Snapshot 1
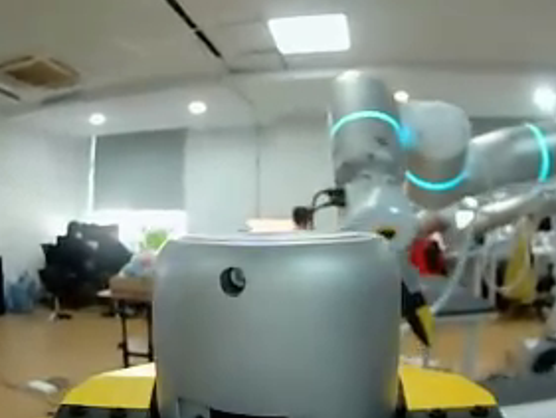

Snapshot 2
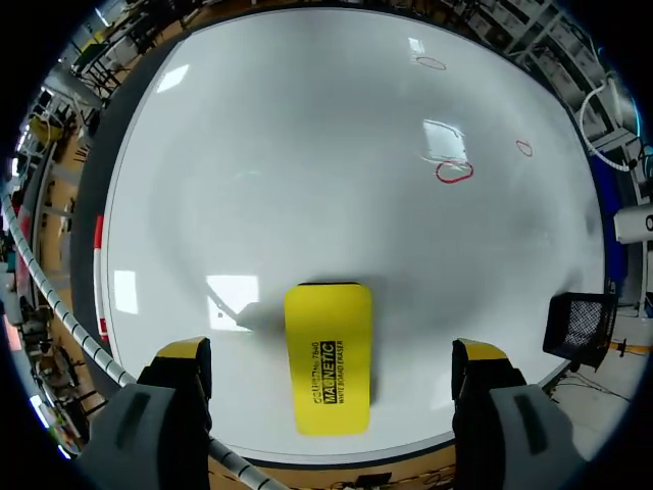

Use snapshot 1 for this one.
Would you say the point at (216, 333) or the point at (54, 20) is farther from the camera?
The point at (54, 20).
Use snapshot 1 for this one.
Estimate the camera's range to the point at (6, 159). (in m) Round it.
4.5 metres.
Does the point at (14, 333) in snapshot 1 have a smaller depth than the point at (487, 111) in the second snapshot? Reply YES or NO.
NO.
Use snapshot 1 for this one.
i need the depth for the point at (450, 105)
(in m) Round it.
0.6 metres.
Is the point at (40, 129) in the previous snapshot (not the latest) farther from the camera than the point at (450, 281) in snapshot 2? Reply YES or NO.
YES.
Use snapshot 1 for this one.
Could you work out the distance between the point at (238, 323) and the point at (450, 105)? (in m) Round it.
0.6 metres.
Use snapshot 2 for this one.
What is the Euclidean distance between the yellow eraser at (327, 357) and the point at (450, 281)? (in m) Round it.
0.1 metres.
